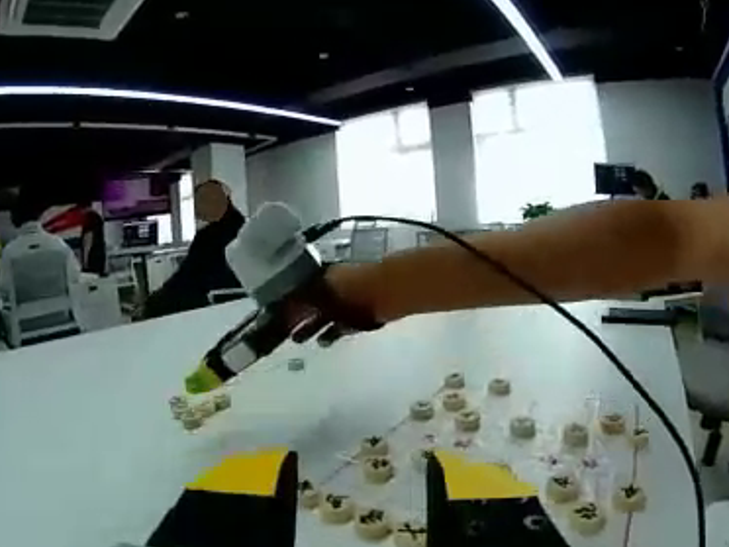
Question: Estimate how far from the lens the chessboard sheet at (x=532, y=463) is.
Options: 0.32 m | 0.61 m | 1.16 m | 2.22 m
Answer: 0.32 m

Question: Would you say the spot at (x=394, y=530) sits under 0.15 m away from the camera?
Options: No | Yes
Answer: No

Question: Estimate, in the real 3D scene, the distance from the chessboard sheet at (x=532, y=463) to the spot at (x=112, y=395).
Options: 0.87 m | 0.56 m
Answer: 0.56 m

Question: Kindly provide the distance between the spot at (x=492, y=310) and the spot at (x=130, y=234).
Options: 5.55 m | 3.17 m | 1.82 m | 1.04 m
Answer: 3.17 m

Question: How distant is the spot at (x=67, y=248) from the spot at (x=583, y=49)?
Options: 10.12 m | 5.11 m
Answer: 5.11 m

Question: If I'm looking through this camera, how far away is the spot at (x=67, y=248)?
Options: 3.04 m | 1.52 m | 2.15 m
Answer: 2.15 m

Question: is the spot at (x=492, y=310) more distant from the lens than the spot at (x=0, y=289)
Options: No | Yes
Answer: No

Question: Which one is deeper in the image, the spot at (x=130, y=234) or the spot at (x=112, y=395)?
Options: the spot at (x=112, y=395) | the spot at (x=130, y=234)
Answer: the spot at (x=130, y=234)

